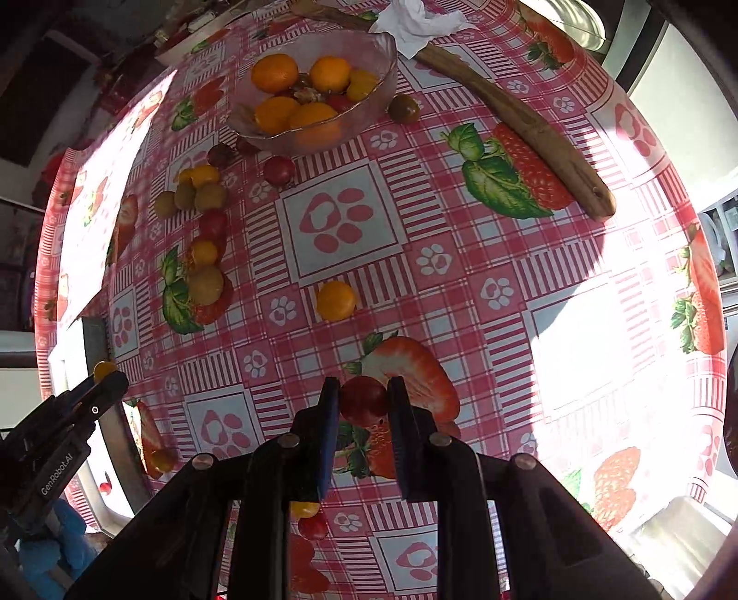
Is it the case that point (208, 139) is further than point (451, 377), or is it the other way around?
point (208, 139)

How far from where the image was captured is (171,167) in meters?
0.225

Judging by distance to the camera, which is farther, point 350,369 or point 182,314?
point 182,314

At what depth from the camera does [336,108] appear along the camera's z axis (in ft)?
0.524

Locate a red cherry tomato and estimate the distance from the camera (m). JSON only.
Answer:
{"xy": [362, 399], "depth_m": 0.111}

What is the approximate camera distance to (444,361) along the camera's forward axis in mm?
153

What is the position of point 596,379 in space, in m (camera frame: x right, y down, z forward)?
(0.146, 0.040, 0.129)

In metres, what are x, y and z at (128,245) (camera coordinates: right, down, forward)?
(-0.261, -0.078, 0.230)

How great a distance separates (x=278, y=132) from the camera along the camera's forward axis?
0.165 metres

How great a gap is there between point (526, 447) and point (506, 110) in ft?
0.741

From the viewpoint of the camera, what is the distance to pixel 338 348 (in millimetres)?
168

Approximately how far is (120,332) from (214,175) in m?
0.193

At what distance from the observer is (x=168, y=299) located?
20.5 centimetres

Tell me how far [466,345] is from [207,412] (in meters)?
0.190

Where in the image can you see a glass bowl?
(369, 106)

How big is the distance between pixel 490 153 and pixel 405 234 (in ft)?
0.281

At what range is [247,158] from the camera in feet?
0.649

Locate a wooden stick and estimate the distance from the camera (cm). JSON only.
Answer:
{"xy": [530, 124], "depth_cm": 13.9}

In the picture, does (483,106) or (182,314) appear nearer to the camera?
(483,106)

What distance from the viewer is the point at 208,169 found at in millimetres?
187
